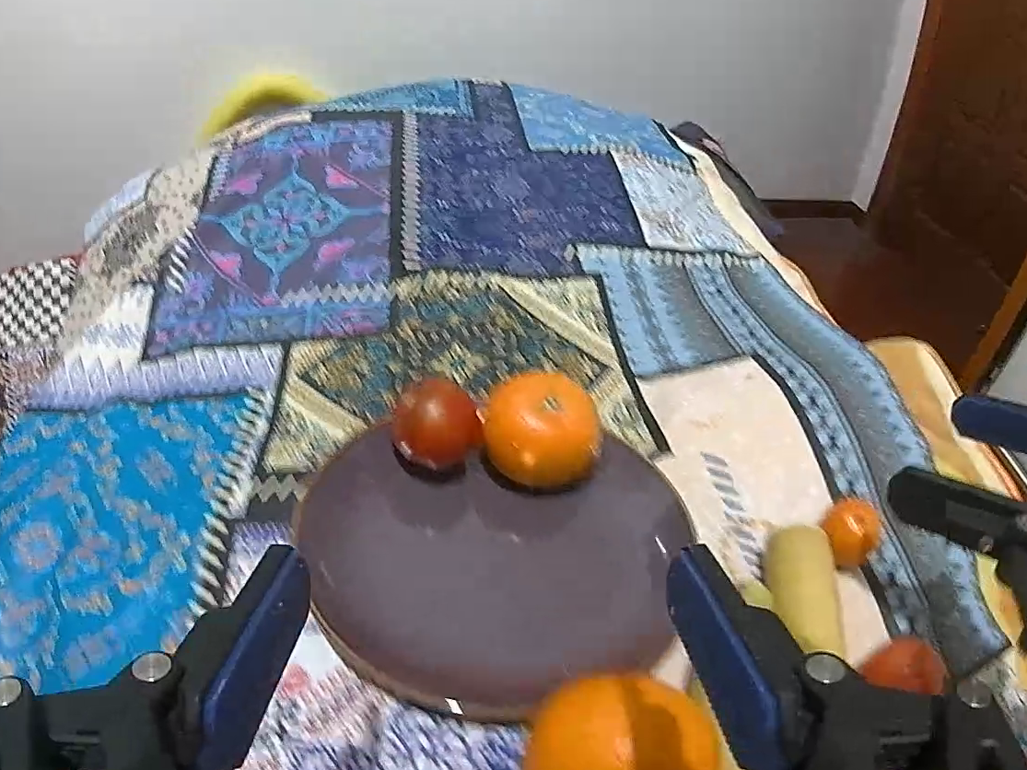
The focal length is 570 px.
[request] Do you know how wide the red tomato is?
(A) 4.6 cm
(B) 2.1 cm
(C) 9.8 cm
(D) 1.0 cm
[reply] (A) 4.6 cm
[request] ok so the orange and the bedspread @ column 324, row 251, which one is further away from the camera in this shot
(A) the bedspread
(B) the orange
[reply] (A) the bedspread
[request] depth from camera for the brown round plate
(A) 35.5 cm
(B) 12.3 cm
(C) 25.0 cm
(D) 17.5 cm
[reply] (C) 25.0 cm
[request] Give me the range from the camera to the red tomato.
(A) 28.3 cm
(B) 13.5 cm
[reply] (A) 28.3 cm
